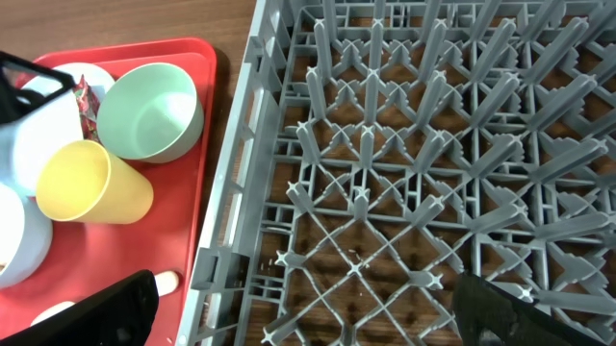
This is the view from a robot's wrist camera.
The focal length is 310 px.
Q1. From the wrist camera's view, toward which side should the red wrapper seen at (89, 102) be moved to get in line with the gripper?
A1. right

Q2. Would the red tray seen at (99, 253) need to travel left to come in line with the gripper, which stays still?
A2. No

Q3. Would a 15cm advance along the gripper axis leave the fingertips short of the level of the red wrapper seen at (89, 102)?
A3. Yes

